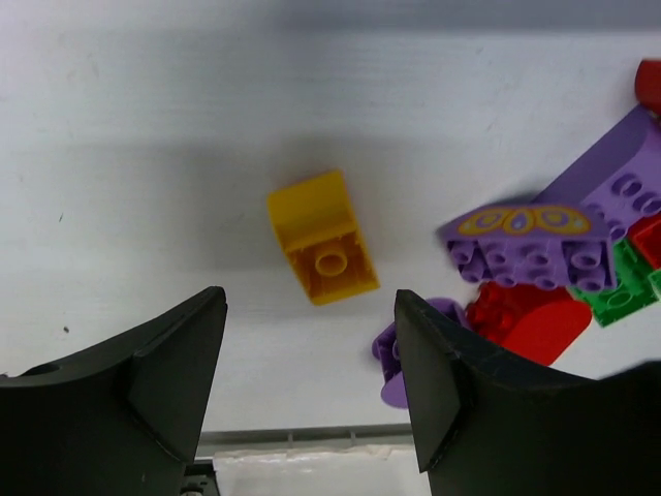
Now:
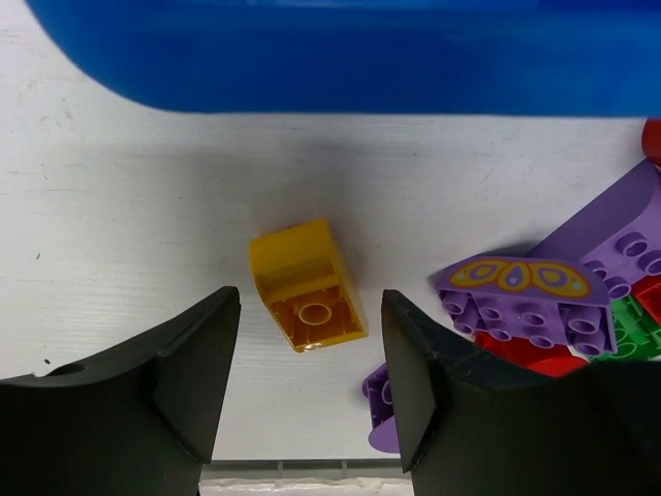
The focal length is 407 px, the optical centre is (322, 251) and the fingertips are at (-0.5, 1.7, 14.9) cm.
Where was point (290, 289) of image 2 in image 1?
[308, 238]
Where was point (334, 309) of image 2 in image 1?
[349, 258]
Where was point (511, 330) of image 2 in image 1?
[516, 274]
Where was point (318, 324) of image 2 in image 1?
[334, 275]
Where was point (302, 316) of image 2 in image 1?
[318, 266]
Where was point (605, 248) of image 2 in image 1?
[603, 190]
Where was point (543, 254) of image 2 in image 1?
[546, 200]
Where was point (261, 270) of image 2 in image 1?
[280, 220]
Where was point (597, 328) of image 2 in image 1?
[598, 261]
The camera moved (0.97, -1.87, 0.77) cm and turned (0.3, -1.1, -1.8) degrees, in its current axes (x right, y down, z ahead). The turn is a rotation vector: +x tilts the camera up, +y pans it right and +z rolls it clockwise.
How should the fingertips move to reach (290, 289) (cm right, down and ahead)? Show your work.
Same point in image 1: (308, 238)
Lens distortion: small
With the camera's turn undone = (308, 238) rotated by (-0.3, 1.1, 1.8) degrees = (316, 240)
Shift in y = 240 - 289 = -49 px
Pixels from centre = 240 - 251 = -11 px
Depth = (focal length * move down - pixels from centre * move ahead) / shift = (407 * (-1.87) - (-11) * 0.77) / (-49) = (-761.09 - (-8.47)) / (-49) = -752.62 / (-49) = 15.4 cm
Right of the camera = (x - centre x) * depth / focal length = (290 - 322) * 15.4 / 407 = -1.2 cm
Down from the camera = (y - centre y) * depth / focal length = (289 - 251) * 15.4 / 407 = 1.4 cm
Offset = (right, down, depth) - fingertips = (-1.2, 1.4, 15.4) - (-0.5, 1.7, 14.9) = (-0.7, -0.3, 0.5) cm
Between the fingers? yes
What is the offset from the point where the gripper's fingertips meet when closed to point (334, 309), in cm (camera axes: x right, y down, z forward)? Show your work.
Same point in image 1: (349, 258)
Lens distortion: small
With the camera's turn undone = (349, 258) rotated by (-0.3, 1.1, 1.8) degrees = (357, 261)
Shift in y = 261 - 309 = -48 px
Pixels from centre = 261 - 251 = 10 px
Depth = (focal length * move down - pixels from centre * move ahead) / shift = (407 * (-1.87) - 10 * 0.77) / (-48) = (-761.09 - 7.7) / (-48) = -768.79 / (-48) = 16.0 cm
Right of the camera = (x - centre x) * depth / focal length = (334 - 322) * 16.0 / 407 = 0.5 cm
Down from the camera = (y - centre y) * depth / focal length = (309 - 251) * 16.0 / 407 = 2.3 cm
Offset = (right, down, depth) - fingertips = (0.5, 2.3, 16.0) - (-0.5, 1.7, 14.9) = (1.0, 0.6, 1.1) cm
Between the fingers? maybe
